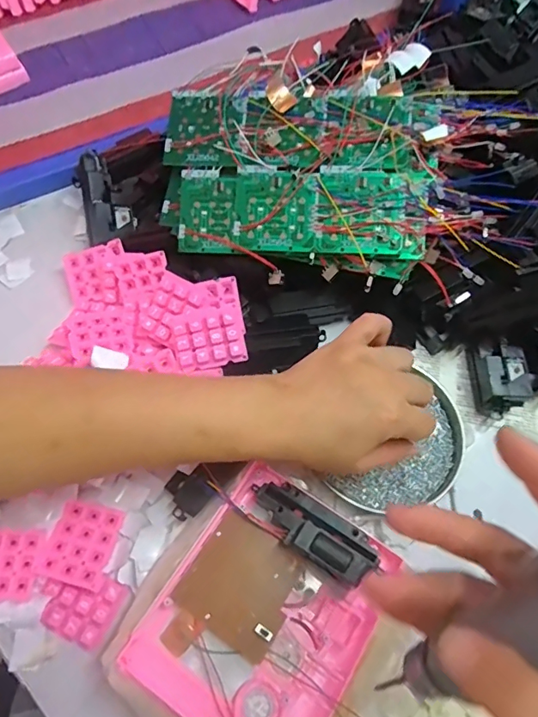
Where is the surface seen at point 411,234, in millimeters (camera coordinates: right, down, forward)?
(120, -105, 417)

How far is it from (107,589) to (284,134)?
0.404 m

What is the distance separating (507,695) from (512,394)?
0.309 m

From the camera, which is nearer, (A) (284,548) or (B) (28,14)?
(A) (284,548)

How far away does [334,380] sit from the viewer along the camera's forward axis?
0.325 metres

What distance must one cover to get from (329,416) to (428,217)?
20.8 cm

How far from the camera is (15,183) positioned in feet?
1.702

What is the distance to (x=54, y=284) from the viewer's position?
1.608 ft

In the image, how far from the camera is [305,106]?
1.440ft

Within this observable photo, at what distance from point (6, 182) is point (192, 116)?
0.215 m

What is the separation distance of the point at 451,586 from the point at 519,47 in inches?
20.71

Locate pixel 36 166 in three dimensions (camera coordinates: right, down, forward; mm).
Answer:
(-247, -204, 524)

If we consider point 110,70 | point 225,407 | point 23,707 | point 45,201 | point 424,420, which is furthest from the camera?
point 110,70

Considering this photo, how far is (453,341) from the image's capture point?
472 mm

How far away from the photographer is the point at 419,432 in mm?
344

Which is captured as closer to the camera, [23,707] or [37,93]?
[23,707]

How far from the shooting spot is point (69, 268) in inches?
18.85

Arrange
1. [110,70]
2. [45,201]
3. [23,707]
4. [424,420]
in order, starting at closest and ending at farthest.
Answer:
[424,420]
[23,707]
[45,201]
[110,70]

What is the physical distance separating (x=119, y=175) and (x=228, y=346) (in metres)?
0.239

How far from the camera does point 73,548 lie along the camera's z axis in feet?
1.234

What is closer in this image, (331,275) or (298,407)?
(298,407)

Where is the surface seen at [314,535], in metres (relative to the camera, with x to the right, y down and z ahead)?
(0.031, 0.120, 0.334)

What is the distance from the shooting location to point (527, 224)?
0.407m
